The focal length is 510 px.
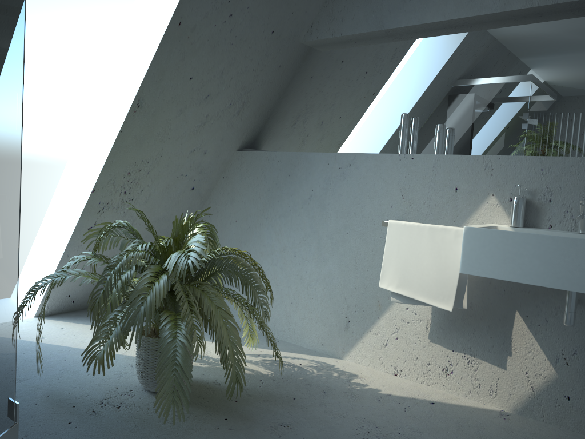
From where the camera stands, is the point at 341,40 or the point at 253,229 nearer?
the point at 341,40

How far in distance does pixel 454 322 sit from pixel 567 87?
1.26 meters

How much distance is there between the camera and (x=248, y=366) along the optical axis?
2808mm

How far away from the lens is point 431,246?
8.06 ft

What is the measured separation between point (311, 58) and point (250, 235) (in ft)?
4.06

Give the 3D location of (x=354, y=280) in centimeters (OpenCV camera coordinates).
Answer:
(36, 36, 297)

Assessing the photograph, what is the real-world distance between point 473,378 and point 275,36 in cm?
219

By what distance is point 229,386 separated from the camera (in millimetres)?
2151

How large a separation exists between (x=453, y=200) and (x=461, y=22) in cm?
92

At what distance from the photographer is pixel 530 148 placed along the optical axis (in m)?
2.48

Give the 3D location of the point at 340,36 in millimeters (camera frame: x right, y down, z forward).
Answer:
(283, -1085, 3002)

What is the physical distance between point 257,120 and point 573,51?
1.90 meters

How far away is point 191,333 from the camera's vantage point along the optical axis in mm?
1990

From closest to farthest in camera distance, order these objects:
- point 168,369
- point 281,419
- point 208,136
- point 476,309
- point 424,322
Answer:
point 168,369
point 281,419
point 476,309
point 424,322
point 208,136

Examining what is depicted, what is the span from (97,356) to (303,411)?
3.10ft

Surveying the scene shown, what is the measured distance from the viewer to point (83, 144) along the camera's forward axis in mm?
3035

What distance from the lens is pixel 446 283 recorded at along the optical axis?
2.41m

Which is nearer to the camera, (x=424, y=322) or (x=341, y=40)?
(x=424, y=322)

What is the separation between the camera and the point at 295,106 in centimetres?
337

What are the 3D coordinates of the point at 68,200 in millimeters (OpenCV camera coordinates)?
(-1395, -116, 3152)

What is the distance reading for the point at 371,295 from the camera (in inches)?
114

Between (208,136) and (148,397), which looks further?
(208,136)

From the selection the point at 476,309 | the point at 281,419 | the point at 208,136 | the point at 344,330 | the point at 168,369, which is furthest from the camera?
the point at 208,136
